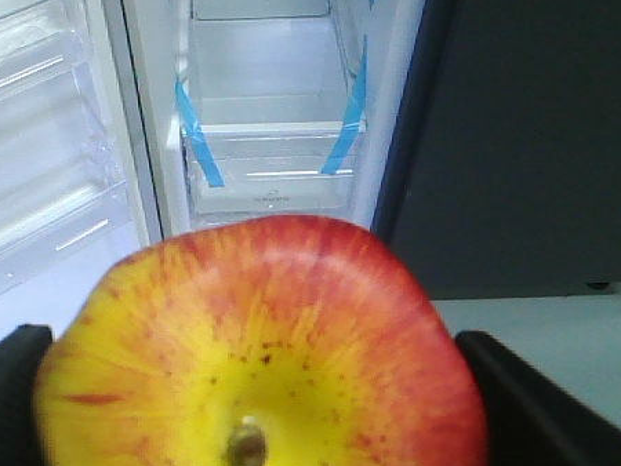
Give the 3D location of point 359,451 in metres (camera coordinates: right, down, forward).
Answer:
(0.006, 0.030, 0.095)

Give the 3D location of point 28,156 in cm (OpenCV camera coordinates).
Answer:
(-33.0, -9.0, 77.5)

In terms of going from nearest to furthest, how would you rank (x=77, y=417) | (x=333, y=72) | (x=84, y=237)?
(x=77, y=417) → (x=84, y=237) → (x=333, y=72)

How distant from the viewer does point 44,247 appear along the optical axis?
2.752 feet

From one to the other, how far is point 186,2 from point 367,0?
367 millimetres

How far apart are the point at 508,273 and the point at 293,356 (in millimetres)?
1209

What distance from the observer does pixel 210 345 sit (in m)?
0.096

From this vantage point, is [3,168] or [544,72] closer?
[3,168]

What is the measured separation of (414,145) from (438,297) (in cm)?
42.2

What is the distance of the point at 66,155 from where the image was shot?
32.15 inches

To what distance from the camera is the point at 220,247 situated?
0.339ft

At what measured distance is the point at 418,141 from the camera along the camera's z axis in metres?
0.968

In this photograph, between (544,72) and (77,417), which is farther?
(544,72)

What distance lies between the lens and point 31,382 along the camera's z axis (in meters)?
0.098

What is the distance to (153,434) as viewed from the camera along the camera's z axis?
9.1 centimetres

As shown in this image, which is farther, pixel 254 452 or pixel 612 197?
pixel 612 197

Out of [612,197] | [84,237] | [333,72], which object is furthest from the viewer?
[333,72]

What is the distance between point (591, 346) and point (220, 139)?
762 millimetres

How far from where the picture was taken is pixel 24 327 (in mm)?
113

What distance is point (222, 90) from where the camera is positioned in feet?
4.191

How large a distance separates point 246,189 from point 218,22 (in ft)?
1.094

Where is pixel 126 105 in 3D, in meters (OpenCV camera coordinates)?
(-0.226, -0.157, 0.819)

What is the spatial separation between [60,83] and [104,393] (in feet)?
2.317
